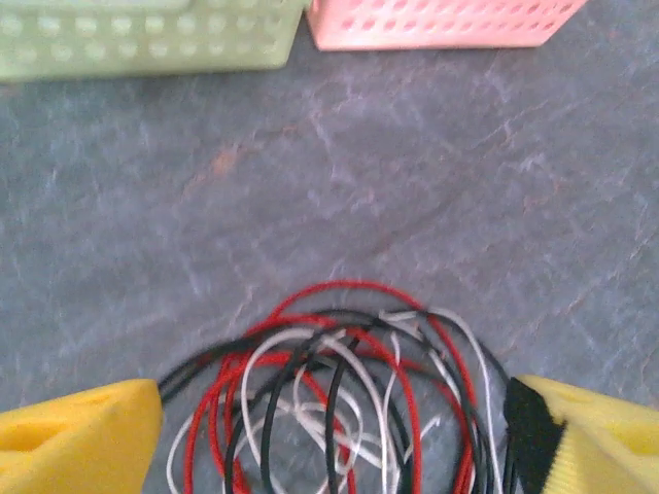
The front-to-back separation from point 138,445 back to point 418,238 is 14.8 centimeters.
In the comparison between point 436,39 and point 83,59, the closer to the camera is point 83,59.
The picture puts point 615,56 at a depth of 34.3 centimeters.
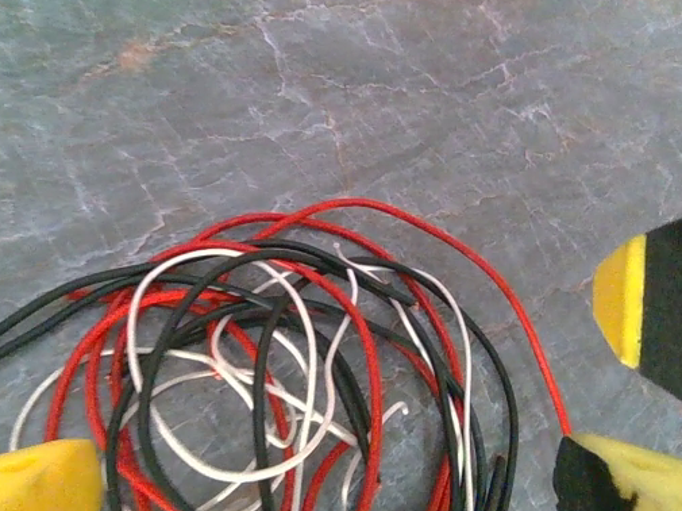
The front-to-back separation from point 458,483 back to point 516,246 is 6.9 centimeters.
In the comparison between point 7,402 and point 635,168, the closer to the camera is point 7,402.
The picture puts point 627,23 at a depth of 37.6 centimeters.
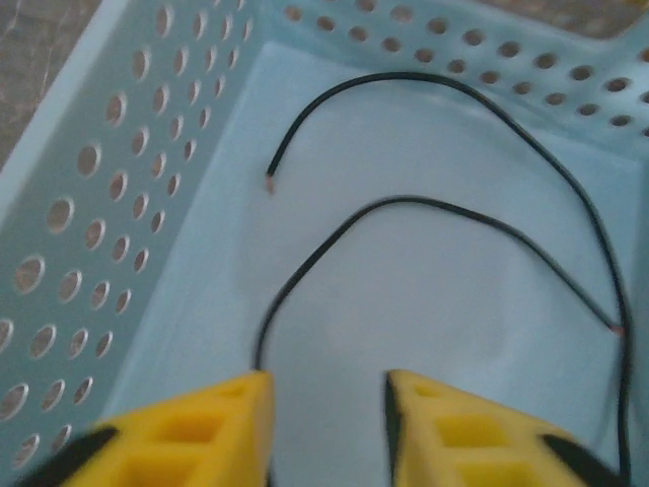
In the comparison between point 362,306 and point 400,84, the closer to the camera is point 362,306.
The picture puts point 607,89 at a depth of 15.7 centimeters.
